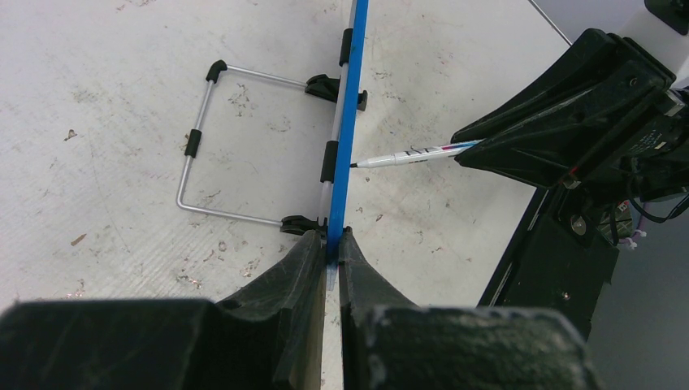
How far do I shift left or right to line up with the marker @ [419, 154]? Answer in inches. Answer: right: 2.4
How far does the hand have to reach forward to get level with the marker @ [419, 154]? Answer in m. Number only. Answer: 0.112
